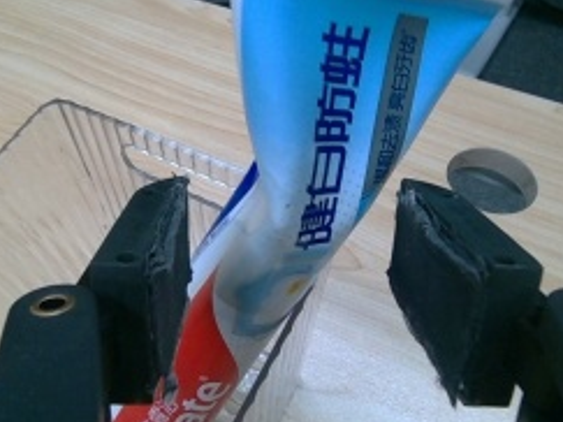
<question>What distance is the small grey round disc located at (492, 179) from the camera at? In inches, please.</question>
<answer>Estimated at 12.0 in.</answer>
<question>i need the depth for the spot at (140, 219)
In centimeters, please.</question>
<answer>8.5 cm, roughly.</answer>
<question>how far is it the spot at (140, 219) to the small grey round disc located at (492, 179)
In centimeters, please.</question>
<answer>Straight line: 26.7 cm.</answer>
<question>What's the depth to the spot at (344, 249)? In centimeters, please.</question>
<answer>Close to 26.9 cm.</answer>
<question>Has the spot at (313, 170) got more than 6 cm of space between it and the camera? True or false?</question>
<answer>True</answer>
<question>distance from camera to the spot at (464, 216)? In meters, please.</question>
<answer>Its depth is about 0.090 m.</answer>
